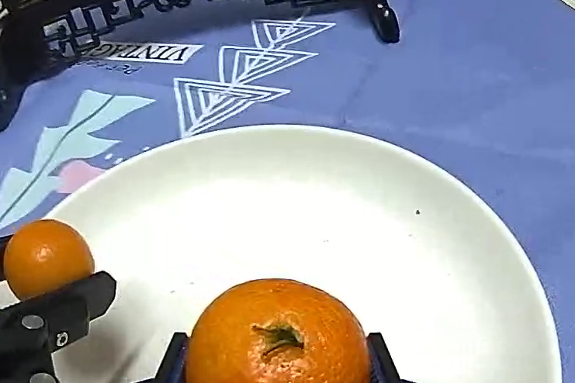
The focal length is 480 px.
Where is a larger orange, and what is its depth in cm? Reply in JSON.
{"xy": [277, 368], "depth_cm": 9.2}
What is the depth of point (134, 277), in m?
0.235
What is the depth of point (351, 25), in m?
0.407
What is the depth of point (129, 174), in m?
0.251
